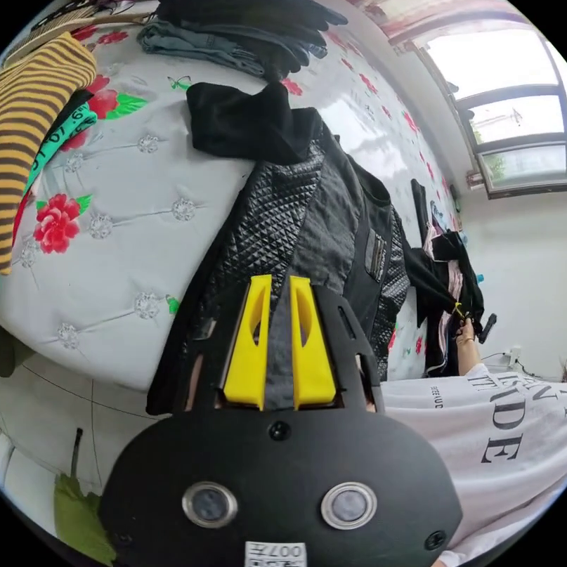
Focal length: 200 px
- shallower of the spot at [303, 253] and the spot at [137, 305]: The spot at [137, 305].
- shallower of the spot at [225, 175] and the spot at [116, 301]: The spot at [116, 301].
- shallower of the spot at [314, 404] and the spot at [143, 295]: The spot at [314, 404].
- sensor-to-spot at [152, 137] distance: 20 cm.
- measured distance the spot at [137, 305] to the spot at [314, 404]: 24 cm.
